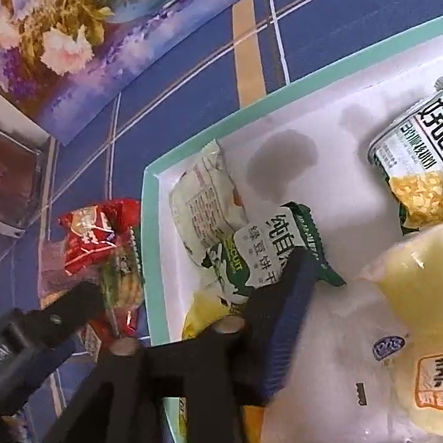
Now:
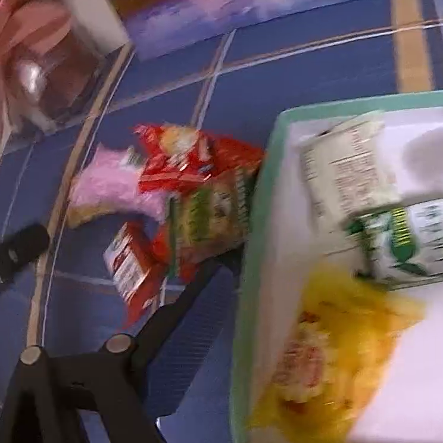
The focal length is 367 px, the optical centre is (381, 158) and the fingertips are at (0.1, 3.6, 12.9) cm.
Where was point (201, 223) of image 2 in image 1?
[115, 287]
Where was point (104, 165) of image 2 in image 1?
[49, 257]
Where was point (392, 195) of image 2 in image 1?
[235, 219]
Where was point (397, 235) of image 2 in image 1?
[233, 261]
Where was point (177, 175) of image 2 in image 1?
[92, 250]
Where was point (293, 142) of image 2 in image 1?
[164, 191]
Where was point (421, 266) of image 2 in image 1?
[255, 287]
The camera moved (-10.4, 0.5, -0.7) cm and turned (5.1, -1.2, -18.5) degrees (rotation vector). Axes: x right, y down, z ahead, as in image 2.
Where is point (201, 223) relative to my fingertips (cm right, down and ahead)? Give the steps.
Match in image 1: (115, 287)
Lens distortion: too large to triangulate
Depth by eye ≈ 21.7 cm
Right of the camera ≈ -11.8 cm
Down from the camera ≈ 4.3 cm
From the fingertips = (right, down, depth) − fingertips = (-11.8, 4.3, 21.7) − (0.1, 3.6, 12.9) = (-11.9, 0.7, 8.8) cm
Between the fingers? no
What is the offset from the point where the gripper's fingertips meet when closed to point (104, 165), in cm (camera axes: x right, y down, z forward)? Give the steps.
Match in image 1: (49, 257)
Lens distortion: too large to triangulate
Depth by eye ≈ 24.9 cm
Right of the camera ≈ -23.7 cm
Down from the camera ≈ 0.6 cm
From the fingertips = (right, down, depth) − fingertips = (-23.7, 0.6, 24.9) − (0.1, 3.6, 12.9) = (-23.8, -3.0, 12.0) cm
Between the fingers? no
